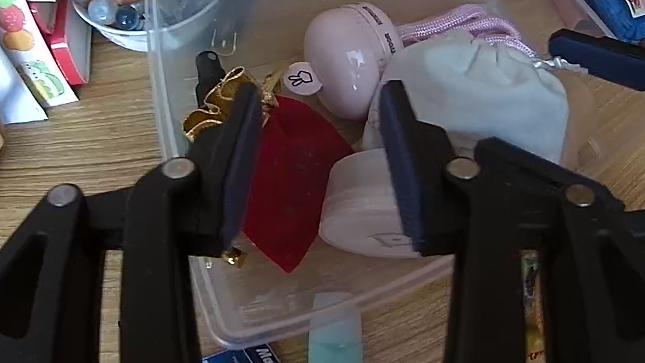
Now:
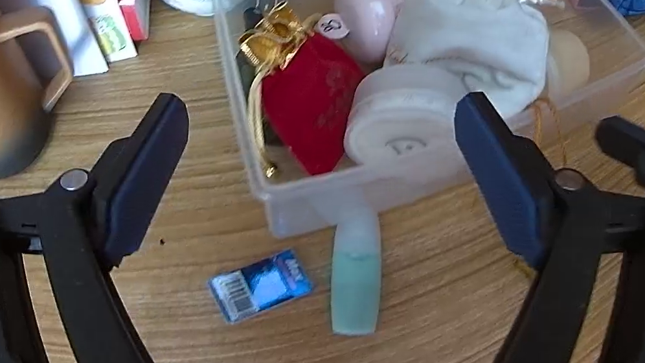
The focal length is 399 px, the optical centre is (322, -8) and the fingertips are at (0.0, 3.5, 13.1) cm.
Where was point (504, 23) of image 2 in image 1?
[520, 101]
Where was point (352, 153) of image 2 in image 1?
[328, 240]
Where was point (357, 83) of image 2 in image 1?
[332, 161]
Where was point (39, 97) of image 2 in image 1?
out of view
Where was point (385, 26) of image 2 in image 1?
[366, 81]
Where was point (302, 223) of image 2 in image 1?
[270, 332]
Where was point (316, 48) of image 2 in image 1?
[283, 126]
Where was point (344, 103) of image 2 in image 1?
[318, 183]
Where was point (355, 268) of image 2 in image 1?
[334, 359]
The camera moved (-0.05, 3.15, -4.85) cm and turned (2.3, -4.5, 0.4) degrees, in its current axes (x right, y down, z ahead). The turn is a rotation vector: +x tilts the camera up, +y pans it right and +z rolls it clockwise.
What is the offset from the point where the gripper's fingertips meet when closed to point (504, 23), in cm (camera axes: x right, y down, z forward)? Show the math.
In image 1: (520, 101)
Lens distortion: too large to triangulate
Depth ≈ 17.4 cm
Right of the camera ≈ 8.6 cm
Down from the camera ≈ 1.4 cm
Offset = (right, down, depth) - fingertips = (8.6, 1.4, 17.4) - (0.0, 3.5, 13.1) = (8.6, -2.1, 4.3) cm
If I closed now, would that point be between the fingertips? no
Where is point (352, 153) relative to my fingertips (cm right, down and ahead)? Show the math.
In image 1: (328, 240)
Lens distortion: too large to triangulate
Depth ≈ 19.3 cm
Right of the camera ≈ 1.6 cm
Down from the camera ≈ 8.3 cm
Offset = (right, down, depth) - fingertips = (1.6, 8.3, 19.3) - (0.0, 3.5, 13.1) = (1.6, 4.8, 6.2) cm
If I closed now, would that point be between the fingertips? no
